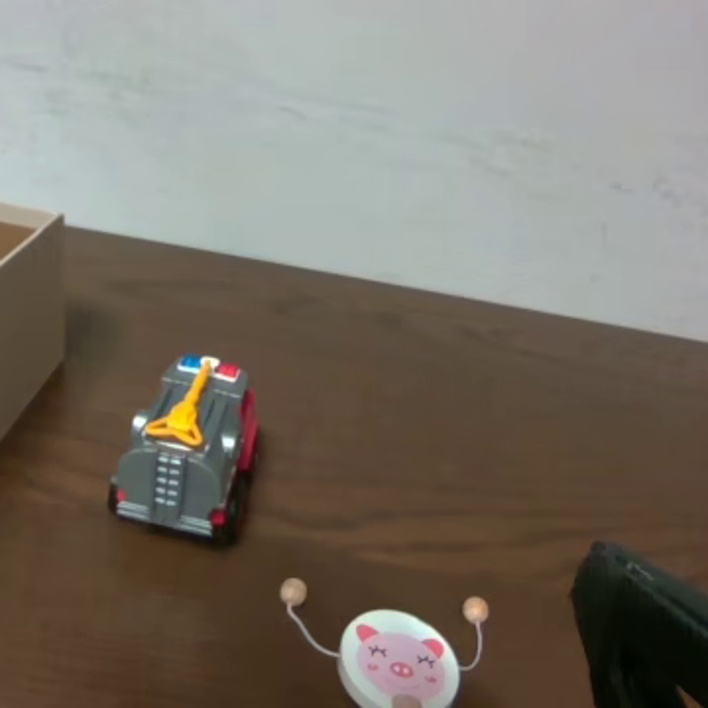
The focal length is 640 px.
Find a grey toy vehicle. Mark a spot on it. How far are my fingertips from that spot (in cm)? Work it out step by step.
Where the fingertips would meet: pixel (268, 586), depth ≈ 9.5 cm
Grey toy vehicle: pixel (185, 465), depth ≈ 26.9 cm
Forward = object depth − fingertip depth = 26.9 − 9.5 = 17.4 cm
Right of the fingertips ≈ -3.5 cm
Down from the fingertips ≈ 1.3 cm
Distance = √(forward² + right² + down²) = √(17.4² + (-3.5)² + 1.3²) = 17.8 cm
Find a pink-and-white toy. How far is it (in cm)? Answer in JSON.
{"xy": [400, 667], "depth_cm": 26.0}
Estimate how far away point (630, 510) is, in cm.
38.2
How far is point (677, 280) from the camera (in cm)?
59.3
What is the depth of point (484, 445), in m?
0.42
